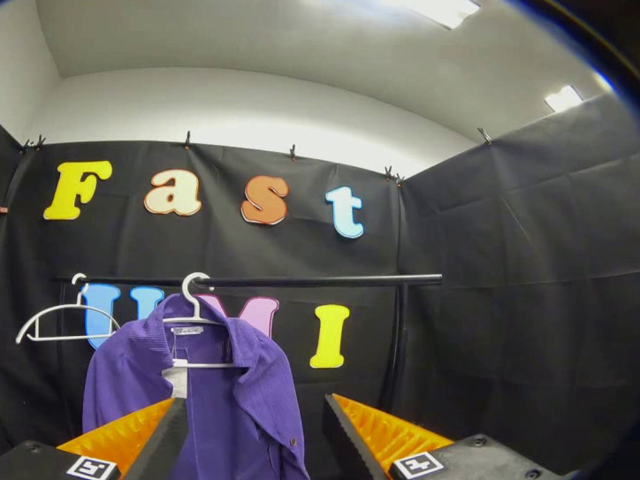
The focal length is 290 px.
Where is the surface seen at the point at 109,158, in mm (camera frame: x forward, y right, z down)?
(929, -867, -438)

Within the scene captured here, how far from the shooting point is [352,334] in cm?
118.7

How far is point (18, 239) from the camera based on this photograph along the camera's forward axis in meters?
0.642

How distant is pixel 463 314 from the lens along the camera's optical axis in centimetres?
103.0

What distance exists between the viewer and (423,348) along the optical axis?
44.47 inches

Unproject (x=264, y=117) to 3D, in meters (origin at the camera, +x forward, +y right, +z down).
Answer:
(1.644, -0.304, -0.901)

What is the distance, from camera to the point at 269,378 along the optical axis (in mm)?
493

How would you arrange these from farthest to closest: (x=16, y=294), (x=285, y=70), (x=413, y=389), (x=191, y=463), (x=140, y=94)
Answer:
1. (x=285, y=70)
2. (x=140, y=94)
3. (x=413, y=389)
4. (x=16, y=294)
5. (x=191, y=463)

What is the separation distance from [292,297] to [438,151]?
2.143 m

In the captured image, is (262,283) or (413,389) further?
(413,389)

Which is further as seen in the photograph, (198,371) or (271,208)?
(271,208)

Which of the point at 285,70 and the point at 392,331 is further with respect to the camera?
the point at 285,70

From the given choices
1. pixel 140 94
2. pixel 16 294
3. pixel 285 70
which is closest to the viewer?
pixel 16 294

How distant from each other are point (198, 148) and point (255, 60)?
4.351 feet

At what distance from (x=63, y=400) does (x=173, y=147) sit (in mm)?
1363

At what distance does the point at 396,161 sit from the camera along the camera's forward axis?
6.366ft

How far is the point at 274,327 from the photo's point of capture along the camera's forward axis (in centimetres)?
104.2

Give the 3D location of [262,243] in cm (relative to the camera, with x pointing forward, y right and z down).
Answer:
(112.3, -22.8, 1.5)

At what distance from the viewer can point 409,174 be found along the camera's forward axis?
167.6 cm

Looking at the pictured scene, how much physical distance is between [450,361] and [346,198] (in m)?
0.951

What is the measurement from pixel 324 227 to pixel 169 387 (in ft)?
3.290

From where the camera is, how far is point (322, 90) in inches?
78.40

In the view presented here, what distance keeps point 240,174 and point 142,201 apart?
0.434m
